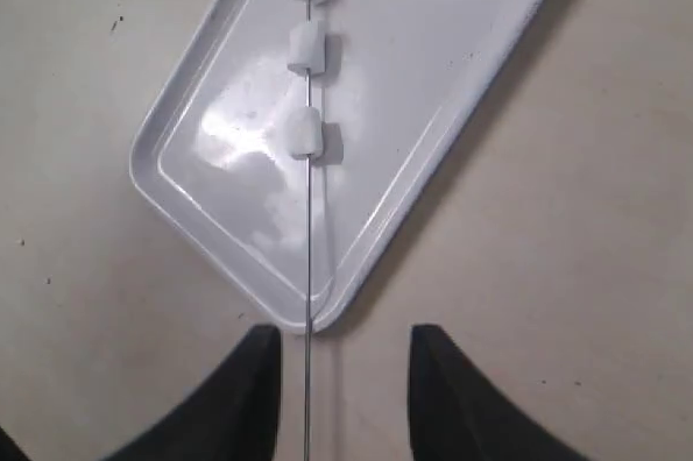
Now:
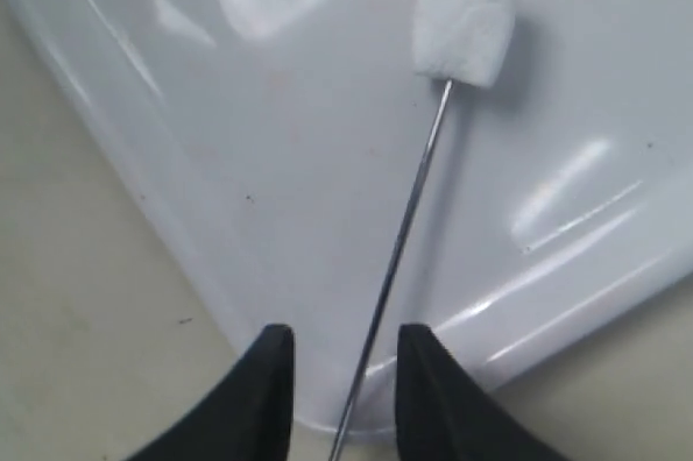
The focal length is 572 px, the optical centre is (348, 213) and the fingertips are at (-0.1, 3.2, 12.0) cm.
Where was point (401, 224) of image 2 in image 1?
[307, 224]
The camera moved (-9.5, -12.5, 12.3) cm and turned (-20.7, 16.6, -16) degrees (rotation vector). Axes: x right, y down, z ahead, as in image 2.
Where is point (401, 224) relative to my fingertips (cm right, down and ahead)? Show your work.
Match in image 1: (307, 224)
Lens distortion: small
Without the rotation = (307, 224) rotated by (20.7, -16.6, 16) degrees = (153, -36)
Shift in y = -36 − 224 = -260 px
Pixels from centre = -36 − 213 = -249 px
Depth = (focal length × move down − pixels from centre × move ahead) ÷ shift = (572 × (-12.5) − (-249) × 12.3) ÷ (-260) = (-7150 − (-3062.7)) ÷ (-260) = -4087.3 ÷ (-260) = 15.7 cm
Right of the camera = (x − centre x) × depth ÷ focal length = (401 − 348) × 15.7 ÷ 572 = 1.5 cm
Down from the camera = (y − centre y) × depth ÷ focal length = (224 − 213) × 15.7 ÷ 572 = 0.3 cm
From the fingertips = (right, down, depth) − fingertips = (1.5, 0.3, 15.7) − (-0.1, 3.2, 12.0) = (1.6, -2.9, 3.7) cm
Between the fingers? no
